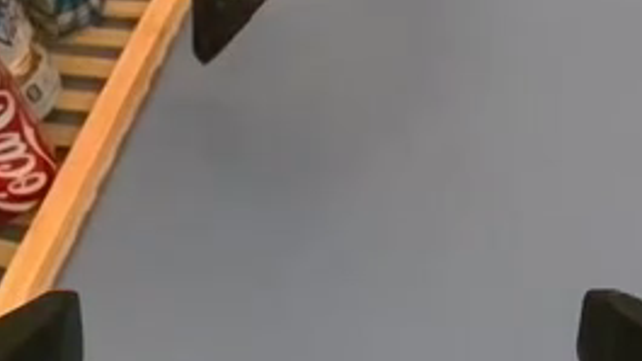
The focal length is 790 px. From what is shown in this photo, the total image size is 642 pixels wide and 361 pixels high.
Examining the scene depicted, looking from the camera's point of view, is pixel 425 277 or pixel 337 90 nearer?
pixel 425 277

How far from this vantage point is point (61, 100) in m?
0.435

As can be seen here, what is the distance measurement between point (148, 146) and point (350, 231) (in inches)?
4.90

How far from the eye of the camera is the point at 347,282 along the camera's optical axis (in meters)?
0.364

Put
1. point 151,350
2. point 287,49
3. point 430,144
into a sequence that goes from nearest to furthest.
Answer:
point 151,350, point 430,144, point 287,49

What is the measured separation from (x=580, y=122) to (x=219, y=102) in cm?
19.1

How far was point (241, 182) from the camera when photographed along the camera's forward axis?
0.405m

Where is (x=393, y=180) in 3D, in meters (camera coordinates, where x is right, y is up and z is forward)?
(0.035, 0.000, 0.397)

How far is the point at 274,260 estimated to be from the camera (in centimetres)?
37.4

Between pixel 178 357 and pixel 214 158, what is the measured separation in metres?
0.114

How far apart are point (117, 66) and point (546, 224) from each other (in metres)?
0.243

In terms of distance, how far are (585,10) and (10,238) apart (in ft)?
1.099

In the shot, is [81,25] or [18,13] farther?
[81,25]

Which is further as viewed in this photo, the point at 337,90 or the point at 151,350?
the point at 337,90

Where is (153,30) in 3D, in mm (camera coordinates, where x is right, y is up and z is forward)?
(-98, 87, 452)

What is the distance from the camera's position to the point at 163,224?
0.392 meters

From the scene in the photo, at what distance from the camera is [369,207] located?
15.27 inches

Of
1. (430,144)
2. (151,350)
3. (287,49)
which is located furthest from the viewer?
(287,49)

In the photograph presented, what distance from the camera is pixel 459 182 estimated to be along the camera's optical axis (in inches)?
15.44

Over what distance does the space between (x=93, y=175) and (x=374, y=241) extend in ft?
0.479

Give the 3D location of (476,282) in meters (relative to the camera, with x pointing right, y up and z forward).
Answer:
(0.069, -0.046, 0.358)

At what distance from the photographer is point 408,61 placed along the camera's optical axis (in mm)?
446

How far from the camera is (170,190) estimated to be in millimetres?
405
